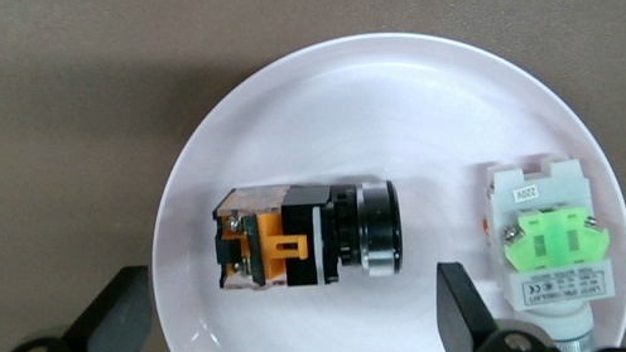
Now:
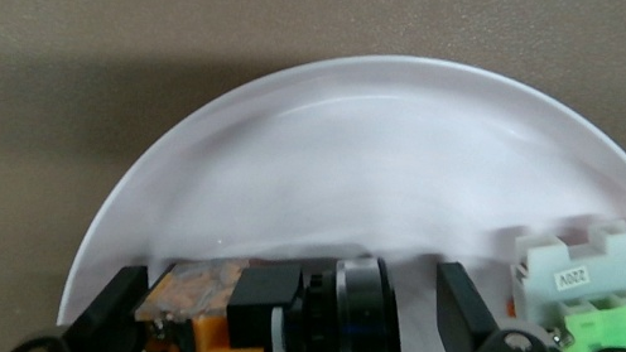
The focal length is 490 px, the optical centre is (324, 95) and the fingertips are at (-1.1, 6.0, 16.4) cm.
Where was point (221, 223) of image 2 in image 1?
[269, 162]
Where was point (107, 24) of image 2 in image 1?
[185, 13]
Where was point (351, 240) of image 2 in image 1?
[366, 171]
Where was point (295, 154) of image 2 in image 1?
[324, 108]
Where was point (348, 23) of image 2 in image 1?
[365, 10]
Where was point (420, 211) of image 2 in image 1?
[418, 150]
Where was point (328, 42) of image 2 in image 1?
[350, 24]
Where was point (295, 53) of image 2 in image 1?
[325, 33]
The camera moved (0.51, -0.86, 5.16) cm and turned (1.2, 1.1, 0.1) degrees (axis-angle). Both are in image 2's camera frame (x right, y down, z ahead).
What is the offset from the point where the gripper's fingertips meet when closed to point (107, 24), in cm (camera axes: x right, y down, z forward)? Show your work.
Match in image 1: (185, 13)
Lens distortion: small
Without the rotation = (185, 13) rotated by (-1.2, -1.1, -0.1) degrees = (175, 23)
Parallax in x = 175 - 107 = 68 px
Pixels from centre = 175 - 324 = -149 px
Depth = (focal length × move right - pixels from centre × move ahead) / parallax = (490 × 0.51 - (-149) × 5.16) / 68 = (249.9 - (-768.84)) / 68 = 1018.74 / 68 = 15.0 cm
Right of the camera = (x - centre x) × depth / focal length = (107 - 324) × 15.0 / 490 = -6.6 cm
Down from the camera = (y - centre y) × depth / focal length = (24 - 95) × 15.0 / 490 = -2.2 cm
Offset = (right, down, depth) - fingertips = (-6.6, -2.2, 15.0) - (-1.1, 6.0, 16.4) = (-5.5, -8.2, -1.4) cm
Between the fingers? no
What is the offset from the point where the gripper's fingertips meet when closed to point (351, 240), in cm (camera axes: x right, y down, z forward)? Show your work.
Match in image 1: (366, 171)
Lens distortion: small
Without the rotation = (366, 171) rotated by (-1.2, -1.1, -0.1) degrees = (357, 181)
Parallax in y = 181 - 240 = -59 px
Pixels from centre = 181 - 95 = 86 px
Depth = (focal length × move down - pixels from centre × move ahead) / parallax = (490 × (-0.86) - 86 × 5.16) / (-59) = (-421.4 - 443.76) / (-59) = -865.16 / (-59) = 14.7 cm
Right of the camera = (x - centre x) × depth / focal length = (351 - 324) × 14.7 / 490 = 0.8 cm
Down from the camera = (y - centre y) × depth / focal length = (240 - 95) × 14.7 / 490 = 4.3 cm
Offset = (right, down, depth) - fingertips = (0.8, 4.3, 14.7) - (-1.1, 6.0, 16.4) = (1.9, -1.7, -1.7) cm
Between the fingers? maybe
